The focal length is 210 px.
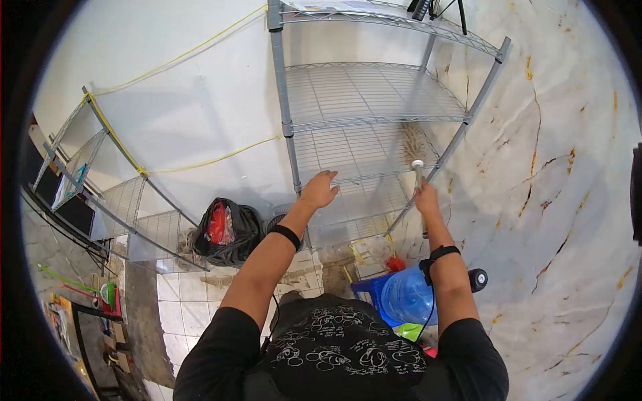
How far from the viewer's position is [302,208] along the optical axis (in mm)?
462

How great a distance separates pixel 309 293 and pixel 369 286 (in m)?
0.501

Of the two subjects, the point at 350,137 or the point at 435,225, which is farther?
the point at 350,137

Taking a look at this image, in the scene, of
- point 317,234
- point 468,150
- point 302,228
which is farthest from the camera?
point 317,234

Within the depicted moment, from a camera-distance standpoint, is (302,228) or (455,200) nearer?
(302,228)

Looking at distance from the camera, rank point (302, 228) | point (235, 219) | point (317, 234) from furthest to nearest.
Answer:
point (317, 234) > point (235, 219) > point (302, 228)

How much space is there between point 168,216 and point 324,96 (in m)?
1.308

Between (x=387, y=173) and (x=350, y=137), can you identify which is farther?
(x=350, y=137)

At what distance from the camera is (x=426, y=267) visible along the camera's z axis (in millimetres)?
465

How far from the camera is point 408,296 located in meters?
0.777

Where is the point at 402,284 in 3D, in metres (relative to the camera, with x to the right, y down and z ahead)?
(0.301, 0.397, 0.809)

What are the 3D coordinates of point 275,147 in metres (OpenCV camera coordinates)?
(-0.306, -0.247, 1.011)

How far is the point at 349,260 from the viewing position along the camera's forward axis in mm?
1448

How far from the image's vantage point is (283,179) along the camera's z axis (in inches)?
46.30

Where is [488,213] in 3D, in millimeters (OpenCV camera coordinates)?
(551, 67, 582)

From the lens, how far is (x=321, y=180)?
0.535m

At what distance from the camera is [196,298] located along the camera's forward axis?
1166 mm

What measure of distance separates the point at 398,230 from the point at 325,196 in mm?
1023

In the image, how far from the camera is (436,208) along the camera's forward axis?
1.710 ft

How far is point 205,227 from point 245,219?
0.831 ft

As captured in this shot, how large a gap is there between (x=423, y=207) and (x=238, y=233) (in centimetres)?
88.2

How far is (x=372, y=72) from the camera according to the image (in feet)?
2.066

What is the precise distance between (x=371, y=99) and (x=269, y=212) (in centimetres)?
112.0
